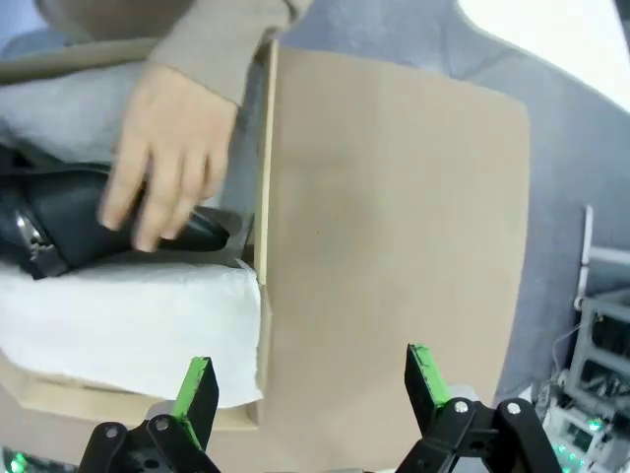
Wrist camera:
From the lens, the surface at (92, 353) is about 12.4 inches away.
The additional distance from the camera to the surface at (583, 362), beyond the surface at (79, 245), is 52.2 inches.
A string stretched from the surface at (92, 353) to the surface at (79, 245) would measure 5.4 inches.
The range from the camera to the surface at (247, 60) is 9.3 inches.
